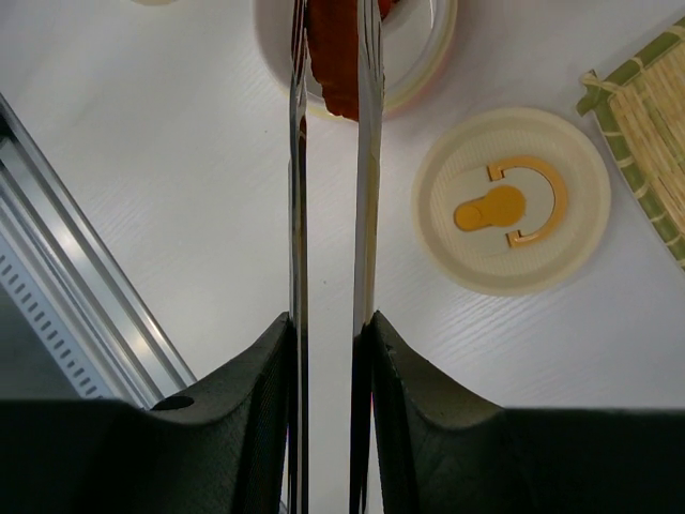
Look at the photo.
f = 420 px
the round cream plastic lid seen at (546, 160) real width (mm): 113
